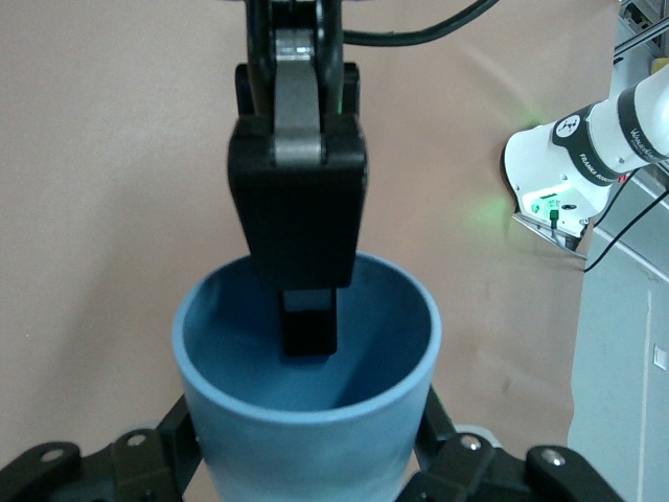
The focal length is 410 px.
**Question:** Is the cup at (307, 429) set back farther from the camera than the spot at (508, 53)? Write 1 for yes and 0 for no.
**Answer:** 0

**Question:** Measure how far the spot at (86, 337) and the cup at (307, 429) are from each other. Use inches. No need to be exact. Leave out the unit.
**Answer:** 15

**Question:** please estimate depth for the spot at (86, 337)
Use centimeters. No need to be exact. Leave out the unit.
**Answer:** 39

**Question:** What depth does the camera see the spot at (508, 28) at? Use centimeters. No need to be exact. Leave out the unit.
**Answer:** 78

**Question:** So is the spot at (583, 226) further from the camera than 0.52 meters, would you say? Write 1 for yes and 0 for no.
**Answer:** 1

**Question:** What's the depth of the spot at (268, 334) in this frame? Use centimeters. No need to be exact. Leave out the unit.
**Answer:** 15

